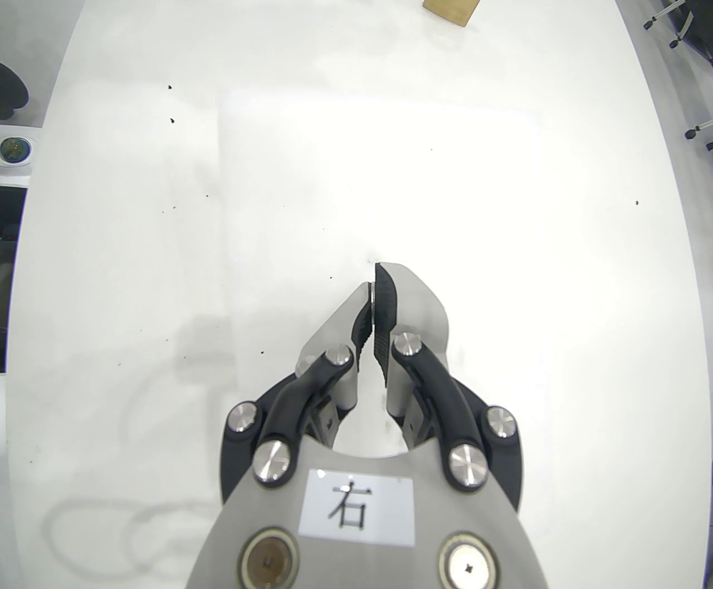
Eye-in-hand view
Distance of the spot at pixel [135, 279] from camera < 30 cm?
A. Yes B. No
Answer:
A. Yes
delta depth the spot at pixel [630, 264] vs the spot at pixel [172, 533]?
A. 41.0 cm B. 20.4 cm C. 82.3 cm D. 10.2 cm
Answer:
D. 10.2 cm
How far does the camera sit from the spot at pixel [465, 76]?
A. 14.9 cm B. 22.6 cm
Answer:
B. 22.6 cm
